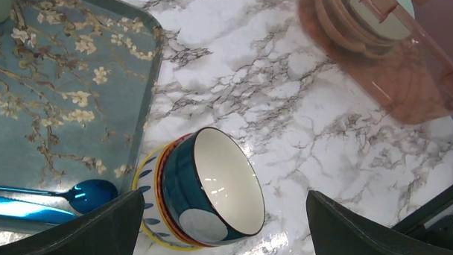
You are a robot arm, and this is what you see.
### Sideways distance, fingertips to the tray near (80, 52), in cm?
Just about 18.8 cm to the left.

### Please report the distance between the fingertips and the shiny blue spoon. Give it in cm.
Approximately 21.6 cm.

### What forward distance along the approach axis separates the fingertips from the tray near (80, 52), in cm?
Approx. 25.2 cm.

